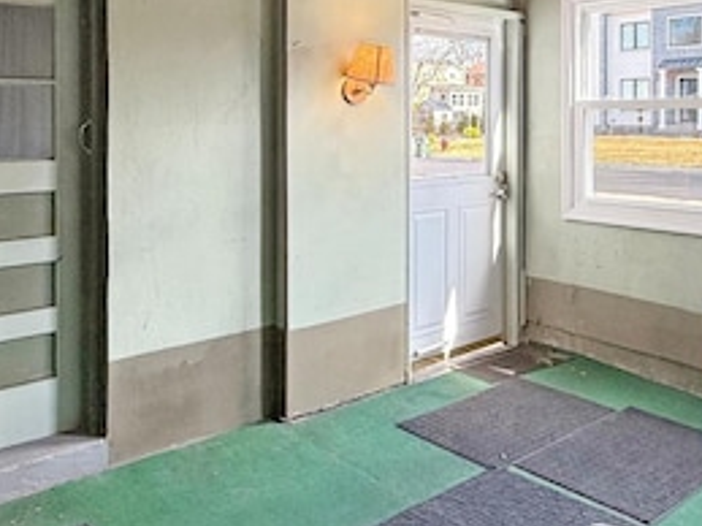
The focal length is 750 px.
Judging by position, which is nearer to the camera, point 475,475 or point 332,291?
point 475,475

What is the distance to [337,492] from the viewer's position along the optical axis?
298 cm

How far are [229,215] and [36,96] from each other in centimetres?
91

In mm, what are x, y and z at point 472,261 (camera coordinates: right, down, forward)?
(753, -23, 4492)

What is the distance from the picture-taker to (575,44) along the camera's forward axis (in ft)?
13.6

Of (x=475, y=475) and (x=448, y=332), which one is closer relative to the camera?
(x=475, y=475)

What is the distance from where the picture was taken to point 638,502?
278cm

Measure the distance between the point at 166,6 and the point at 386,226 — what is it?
1.50m

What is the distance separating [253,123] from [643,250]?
2170mm

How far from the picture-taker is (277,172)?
138 inches

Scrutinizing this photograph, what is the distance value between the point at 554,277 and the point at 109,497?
8.79ft

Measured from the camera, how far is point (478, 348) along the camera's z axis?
459 centimetres

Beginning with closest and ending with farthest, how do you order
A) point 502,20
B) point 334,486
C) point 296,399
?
point 334,486, point 296,399, point 502,20

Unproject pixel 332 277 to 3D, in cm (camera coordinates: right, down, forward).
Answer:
(-8, 6, 370)

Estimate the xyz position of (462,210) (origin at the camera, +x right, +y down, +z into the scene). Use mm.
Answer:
(674, -326, 4386)

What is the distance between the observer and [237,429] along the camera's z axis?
3.55 metres

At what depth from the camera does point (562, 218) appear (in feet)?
14.2

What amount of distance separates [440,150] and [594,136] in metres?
0.91

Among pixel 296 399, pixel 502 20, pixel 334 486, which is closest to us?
pixel 334 486

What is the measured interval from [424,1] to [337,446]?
2.33 m

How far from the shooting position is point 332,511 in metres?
2.85

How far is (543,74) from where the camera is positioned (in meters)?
4.32
